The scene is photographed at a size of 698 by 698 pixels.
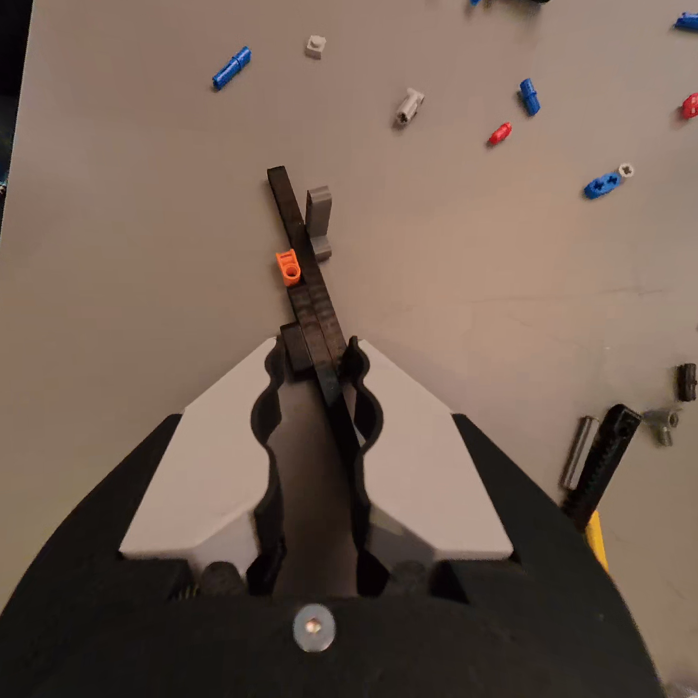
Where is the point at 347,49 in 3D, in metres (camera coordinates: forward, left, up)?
(0.196, 0.003, 0.148)

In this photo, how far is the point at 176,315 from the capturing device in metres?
0.153

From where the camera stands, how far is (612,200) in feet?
0.628

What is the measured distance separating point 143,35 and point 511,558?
0.261 meters

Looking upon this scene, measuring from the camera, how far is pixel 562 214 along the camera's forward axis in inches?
7.34

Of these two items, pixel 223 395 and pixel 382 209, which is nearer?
pixel 223 395

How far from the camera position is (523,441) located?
0.518 ft

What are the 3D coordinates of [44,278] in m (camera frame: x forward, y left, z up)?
(0.150, 0.133, 0.030)

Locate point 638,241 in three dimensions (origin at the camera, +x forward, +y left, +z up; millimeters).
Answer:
(187, -133, 48)

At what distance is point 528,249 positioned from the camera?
0.591 ft

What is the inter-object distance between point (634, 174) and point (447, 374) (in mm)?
138

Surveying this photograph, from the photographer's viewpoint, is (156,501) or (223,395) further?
(223,395)

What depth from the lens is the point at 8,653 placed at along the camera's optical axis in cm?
4.3

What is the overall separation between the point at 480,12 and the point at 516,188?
0.101m

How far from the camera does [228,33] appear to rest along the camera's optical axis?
0.191 m

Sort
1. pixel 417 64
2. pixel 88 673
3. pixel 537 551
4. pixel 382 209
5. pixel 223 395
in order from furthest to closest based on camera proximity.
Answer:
pixel 417 64, pixel 382 209, pixel 223 395, pixel 537 551, pixel 88 673

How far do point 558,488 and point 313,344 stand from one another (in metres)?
0.118

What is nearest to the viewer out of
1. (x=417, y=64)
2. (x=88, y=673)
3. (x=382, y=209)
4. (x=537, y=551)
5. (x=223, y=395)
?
(x=88, y=673)

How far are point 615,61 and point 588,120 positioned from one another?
0.040 meters

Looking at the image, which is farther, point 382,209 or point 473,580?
point 382,209

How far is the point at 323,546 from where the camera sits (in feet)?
0.452

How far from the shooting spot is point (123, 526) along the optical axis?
6.0cm

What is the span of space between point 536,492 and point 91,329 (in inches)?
6.64
